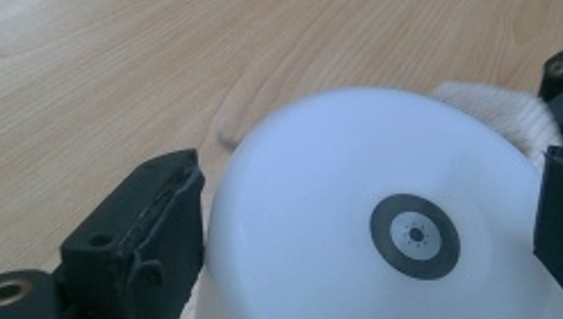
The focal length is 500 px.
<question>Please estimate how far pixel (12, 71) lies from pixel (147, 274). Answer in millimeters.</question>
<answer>It comes to 218 mm.</answer>
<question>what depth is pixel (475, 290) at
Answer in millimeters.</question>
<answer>About 95 mm from the camera.</answer>
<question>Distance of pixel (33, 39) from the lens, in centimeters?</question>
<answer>The camera is 26.5 cm from pixel (33, 39).</answer>
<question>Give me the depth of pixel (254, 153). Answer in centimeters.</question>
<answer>Roughly 10.5 cm from the viewpoint.</answer>
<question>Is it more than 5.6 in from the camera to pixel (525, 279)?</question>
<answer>no</answer>
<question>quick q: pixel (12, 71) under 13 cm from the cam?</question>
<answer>no</answer>
